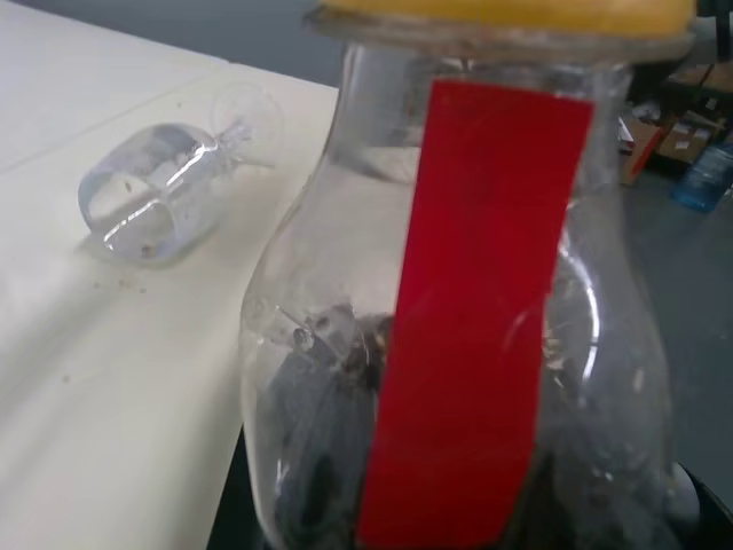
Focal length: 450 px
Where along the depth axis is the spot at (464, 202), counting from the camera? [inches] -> It's 4.4 inches away.
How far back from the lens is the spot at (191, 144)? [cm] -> The depth is 26.3 centimeters.
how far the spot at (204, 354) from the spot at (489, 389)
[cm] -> Somewhere around 15.3 centimeters.
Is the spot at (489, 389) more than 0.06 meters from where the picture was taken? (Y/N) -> Y
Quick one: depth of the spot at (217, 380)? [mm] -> About 211 millimeters from the camera.
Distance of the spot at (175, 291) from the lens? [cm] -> Its depth is about 25.0 centimeters.
